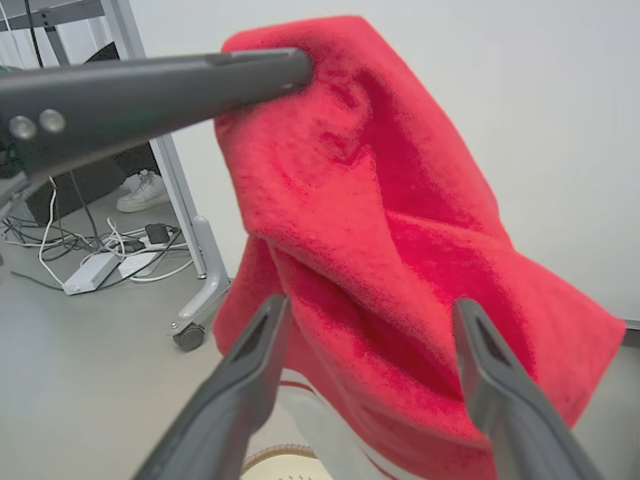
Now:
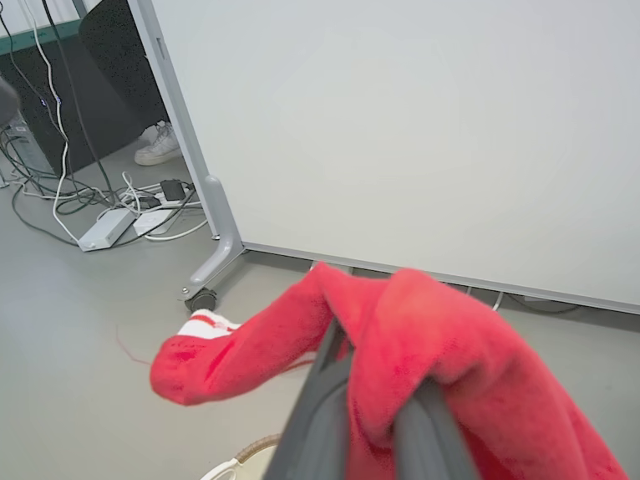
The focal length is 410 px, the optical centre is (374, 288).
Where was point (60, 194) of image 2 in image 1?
[45, 241]
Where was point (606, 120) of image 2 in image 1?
[553, 153]
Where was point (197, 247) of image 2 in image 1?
[183, 286]
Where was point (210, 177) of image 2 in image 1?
[198, 217]
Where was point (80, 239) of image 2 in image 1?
[65, 283]
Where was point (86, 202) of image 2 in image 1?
[69, 248]
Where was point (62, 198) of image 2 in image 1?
[45, 245]
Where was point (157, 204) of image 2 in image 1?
[141, 247]
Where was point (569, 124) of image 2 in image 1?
[522, 157]
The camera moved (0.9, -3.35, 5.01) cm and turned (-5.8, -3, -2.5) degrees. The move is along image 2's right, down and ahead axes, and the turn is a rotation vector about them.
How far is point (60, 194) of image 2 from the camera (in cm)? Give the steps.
Match in image 1: (45, 241)
Lens distortion: too large to triangulate
Depth by eye: about 145.9 cm
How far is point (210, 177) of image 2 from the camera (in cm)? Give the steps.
Match in image 1: (198, 217)
Lens distortion: small
Corrected for the turn = (198, 217) rotated by (5.8, 3, 2.5) degrees = (223, 168)
Shift in x = 223 - 210 = 13 px
Pixels from centre = 223 - 374 = -151 px
Depth = (focal length * move right - pixels from centre * move ahead) / shift = (410 * 0.9 - (-151) * 5.01) / 13 = (369 - (-756.51)) / 13 = 1125.51 / 13 = 86.6 cm
